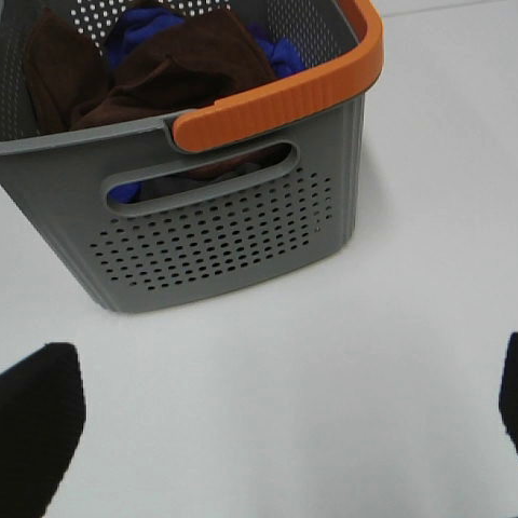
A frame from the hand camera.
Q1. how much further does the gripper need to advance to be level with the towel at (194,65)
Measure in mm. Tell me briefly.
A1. Roughly 388mm.

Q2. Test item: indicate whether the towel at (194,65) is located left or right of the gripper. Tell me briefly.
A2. Confirmed: left.

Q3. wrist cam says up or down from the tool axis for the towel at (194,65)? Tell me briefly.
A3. In the picture, up.

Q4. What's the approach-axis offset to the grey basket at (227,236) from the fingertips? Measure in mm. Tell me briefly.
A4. 249mm or so.

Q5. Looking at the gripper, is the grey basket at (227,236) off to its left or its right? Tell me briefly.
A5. My answer: left.

